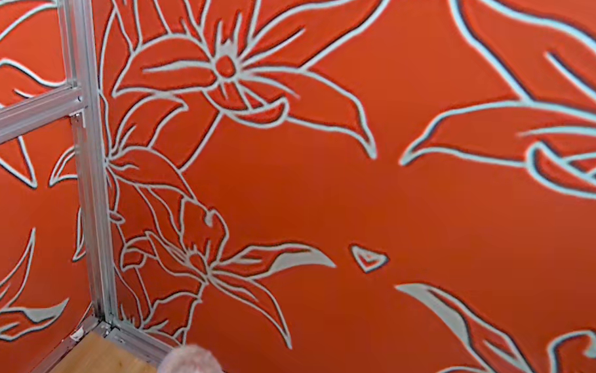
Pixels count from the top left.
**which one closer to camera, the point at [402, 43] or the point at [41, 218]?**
the point at [402, 43]

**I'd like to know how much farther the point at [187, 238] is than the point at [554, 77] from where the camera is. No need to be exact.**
9 inches

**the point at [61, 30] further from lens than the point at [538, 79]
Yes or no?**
yes

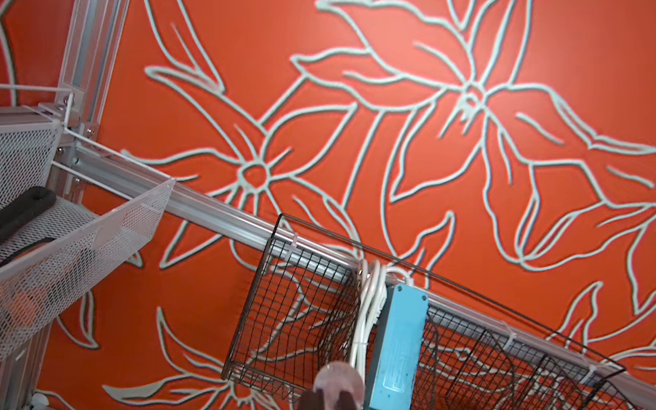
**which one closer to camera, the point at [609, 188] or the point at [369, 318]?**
the point at [369, 318]

